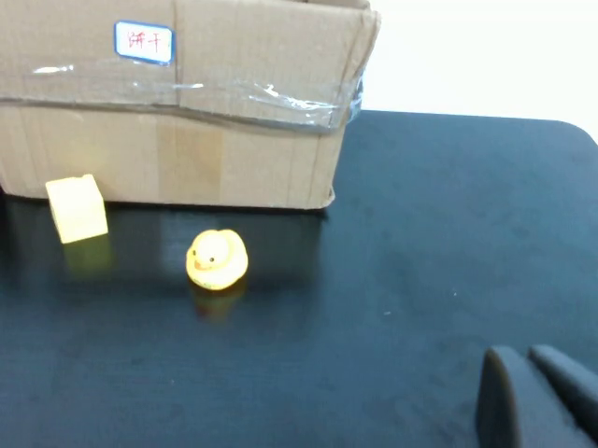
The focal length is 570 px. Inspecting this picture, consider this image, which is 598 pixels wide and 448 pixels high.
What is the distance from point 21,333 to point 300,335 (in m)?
0.188

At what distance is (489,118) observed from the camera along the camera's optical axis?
694 mm

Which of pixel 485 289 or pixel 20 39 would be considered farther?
pixel 485 289

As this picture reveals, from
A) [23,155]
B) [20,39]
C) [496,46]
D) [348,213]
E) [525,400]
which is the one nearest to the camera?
[525,400]

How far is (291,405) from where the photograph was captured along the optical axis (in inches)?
14.50

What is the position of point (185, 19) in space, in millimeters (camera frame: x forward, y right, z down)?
(381, -74, -146)

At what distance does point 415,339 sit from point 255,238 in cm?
15.6

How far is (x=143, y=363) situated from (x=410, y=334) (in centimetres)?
19.4

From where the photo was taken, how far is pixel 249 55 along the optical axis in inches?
15.79

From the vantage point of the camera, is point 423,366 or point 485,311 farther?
point 485,311

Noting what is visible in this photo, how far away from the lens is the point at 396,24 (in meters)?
0.637

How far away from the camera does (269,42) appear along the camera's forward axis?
0.396 m

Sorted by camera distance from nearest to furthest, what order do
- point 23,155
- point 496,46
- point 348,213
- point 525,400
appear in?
point 525,400 < point 23,155 < point 348,213 < point 496,46

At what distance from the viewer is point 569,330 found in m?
0.454

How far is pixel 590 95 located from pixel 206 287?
1.885ft

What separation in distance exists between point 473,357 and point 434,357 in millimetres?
30

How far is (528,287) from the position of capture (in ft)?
1.588

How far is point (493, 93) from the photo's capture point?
70.9 cm

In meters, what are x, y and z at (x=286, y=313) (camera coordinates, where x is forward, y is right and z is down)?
(0.424, -0.007, 0.057)

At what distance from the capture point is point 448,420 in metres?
0.377

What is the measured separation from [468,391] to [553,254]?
19.3 cm

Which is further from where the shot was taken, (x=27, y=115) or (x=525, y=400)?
(x=27, y=115)

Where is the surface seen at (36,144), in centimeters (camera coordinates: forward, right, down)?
(44.6, -20.2, -7.3)
